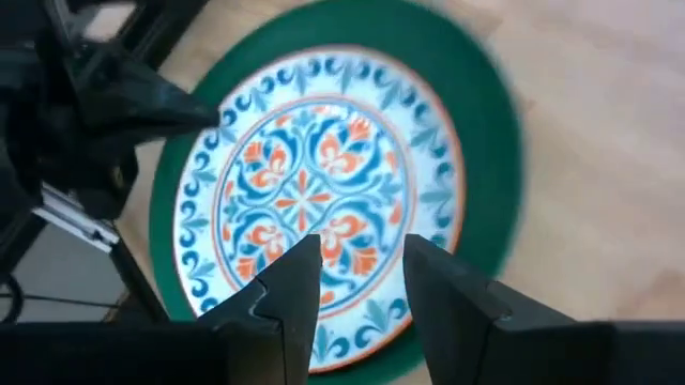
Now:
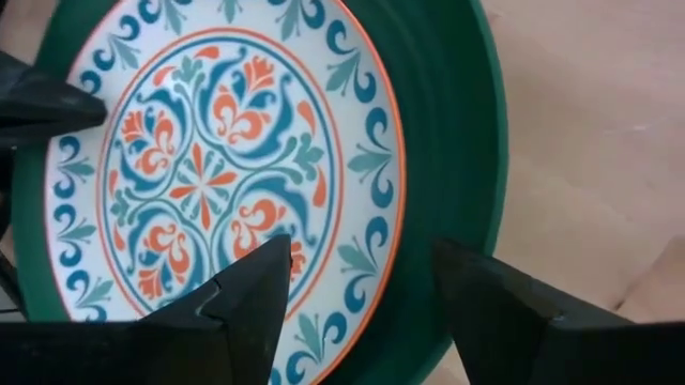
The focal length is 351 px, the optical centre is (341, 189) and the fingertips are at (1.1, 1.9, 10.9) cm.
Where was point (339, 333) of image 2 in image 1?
[401, 313]
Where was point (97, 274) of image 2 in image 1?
[205, 256]
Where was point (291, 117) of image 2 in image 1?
[379, 161]
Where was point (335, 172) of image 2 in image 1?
[409, 202]
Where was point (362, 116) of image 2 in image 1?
[433, 166]
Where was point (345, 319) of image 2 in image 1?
[405, 304]
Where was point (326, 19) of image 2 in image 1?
[416, 102]
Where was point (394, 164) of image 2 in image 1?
[454, 200]
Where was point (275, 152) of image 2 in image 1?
[364, 183]
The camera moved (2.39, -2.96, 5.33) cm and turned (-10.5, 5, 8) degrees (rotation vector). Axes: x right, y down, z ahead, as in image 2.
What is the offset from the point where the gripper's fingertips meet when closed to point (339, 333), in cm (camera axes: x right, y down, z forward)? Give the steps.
Same point in image 1: (401, 313)
Lens distortion: small
With the camera's turn undone = (401, 313) rotated by (10.5, -5, -8) degrees = (379, 237)
Parallax in y = 237 - 333 = -96 px
Pixels from centre = 237 - 189 = 48 px
Depth = (focal length · move down - pixels from centre · move ahead) / parallax = (351 · (-2.96) - 48 · 5.33) / (-96) = (-1038.96 - 255.84) / (-96) = -1294.8 / (-96) = 13.5 cm
Right of the camera = (x - centre x) · depth / focal length = (339 - 341) · 13.5 / 351 = -0.1 cm
Down from the camera = (y - centre y) · depth / focal length = (333 - 189) · 13.5 / 351 = 5.5 cm
From the fingertips = (right, down, depth) - fingertips = (-0.1, 5.5, 13.5) - (1.1, 1.9, 10.9) = (-1.2, 3.6, 2.6) cm
Is that point where the fingertips would close? no
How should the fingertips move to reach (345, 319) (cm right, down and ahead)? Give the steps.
Same point in image 1: (405, 304)
Lens distortion: small
With the camera's turn undone = (405, 304) rotated by (10.5, -5, -8) degrees = (382, 228)
Parallax in y = 228 - 319 = -91 px
Pixels from centre = 228 - 189 = 39 px
Depth = (focal length · move down - pixels from centre · move ahead) / parallax = (351 · (-2.96) - 39 · 5.33) / (-91) = (-1038.96 - 207.87) / (-91) = -1246.83 / (-91) = 13.7 cm
Right of the camera = (x - centre x) · depth / focal length = (345 - 341) · 13.7 / 351 = 0.2 cm
Down from the camera = (y - centre y) · depth / focal length = (319 - 189) · 13.7 / 351 = 5.1 cm
From the fingertips = (right, down, depth) - fingertips = (0.2, 5.1, 13.7) - (1.1, 1.9, 10.9) = (-0.9, 3.2, 2.8) cm
Is that point where the fingertips would close? no
